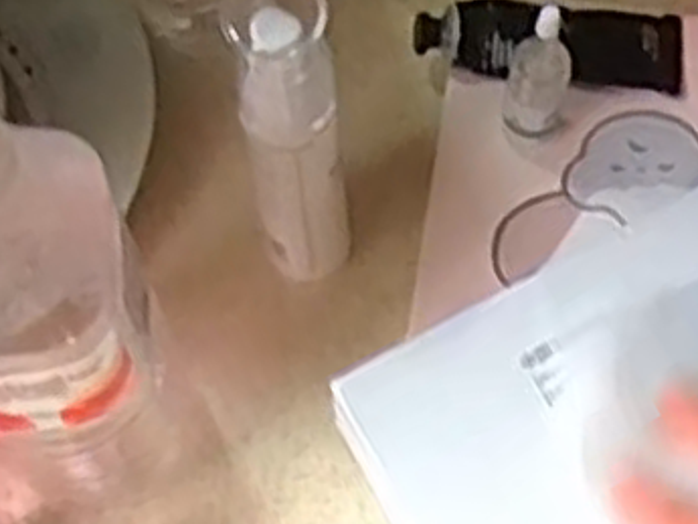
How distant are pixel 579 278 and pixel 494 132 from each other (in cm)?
8.5

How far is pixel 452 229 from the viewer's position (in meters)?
0.50

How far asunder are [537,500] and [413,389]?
5.3 cm

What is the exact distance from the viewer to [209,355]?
1.615ft

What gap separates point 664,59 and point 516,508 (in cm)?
19.8

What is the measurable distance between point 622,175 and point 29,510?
0.808ft

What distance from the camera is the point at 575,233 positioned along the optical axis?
497 mm

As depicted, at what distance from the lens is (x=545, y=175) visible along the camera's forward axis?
502 mm

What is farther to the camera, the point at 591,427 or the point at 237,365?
the point at 237,365

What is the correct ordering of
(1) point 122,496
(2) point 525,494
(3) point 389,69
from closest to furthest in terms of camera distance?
(2) point 525,494 → (1) point 122,496 → (3) point 389,69

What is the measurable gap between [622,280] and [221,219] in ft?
0.51

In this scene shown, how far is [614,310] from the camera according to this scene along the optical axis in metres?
0.43

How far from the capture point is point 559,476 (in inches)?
16.16

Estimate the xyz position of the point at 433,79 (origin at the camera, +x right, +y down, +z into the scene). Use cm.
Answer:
(3.3, -7.1, 52.5)

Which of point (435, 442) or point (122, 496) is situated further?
point (122, 496)

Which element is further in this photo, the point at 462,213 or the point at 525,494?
the point at 462,213

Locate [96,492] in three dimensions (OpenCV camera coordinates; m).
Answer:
(-0.089, 0.081, 0.472)

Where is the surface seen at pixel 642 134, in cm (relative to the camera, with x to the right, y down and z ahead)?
(11.1, -4.8, 50.7)

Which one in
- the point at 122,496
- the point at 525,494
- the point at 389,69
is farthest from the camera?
the point at 389,69

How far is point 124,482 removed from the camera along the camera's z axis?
47.4 cm

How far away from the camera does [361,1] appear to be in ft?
1.78

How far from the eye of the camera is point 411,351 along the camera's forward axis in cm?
44.0

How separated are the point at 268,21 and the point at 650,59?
19.9cm
